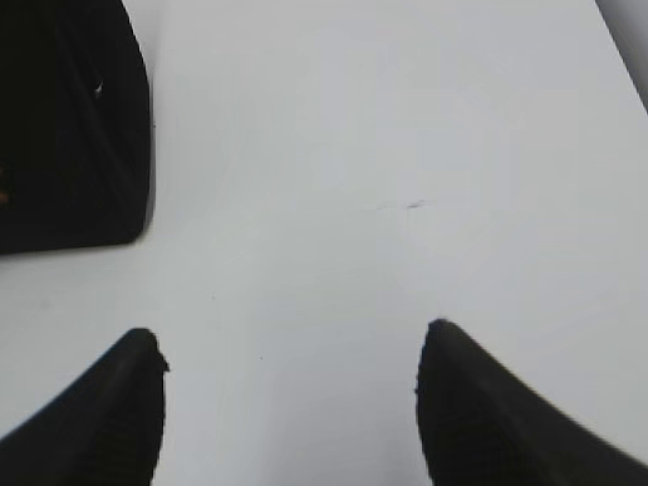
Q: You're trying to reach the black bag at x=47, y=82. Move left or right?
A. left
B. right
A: A
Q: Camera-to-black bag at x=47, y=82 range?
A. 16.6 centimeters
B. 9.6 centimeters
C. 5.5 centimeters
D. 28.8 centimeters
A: D
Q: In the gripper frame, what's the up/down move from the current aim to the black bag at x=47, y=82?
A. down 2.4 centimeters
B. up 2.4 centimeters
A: B
